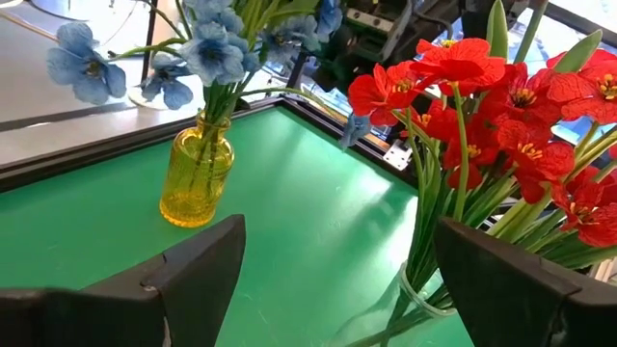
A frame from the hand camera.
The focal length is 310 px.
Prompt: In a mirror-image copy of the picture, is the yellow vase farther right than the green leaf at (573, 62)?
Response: Yes.

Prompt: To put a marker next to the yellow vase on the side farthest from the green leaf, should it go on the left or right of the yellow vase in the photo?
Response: Left.

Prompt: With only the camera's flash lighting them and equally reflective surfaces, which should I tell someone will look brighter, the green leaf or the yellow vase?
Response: The green leaf.

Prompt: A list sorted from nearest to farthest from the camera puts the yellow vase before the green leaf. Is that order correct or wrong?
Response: Wrong.

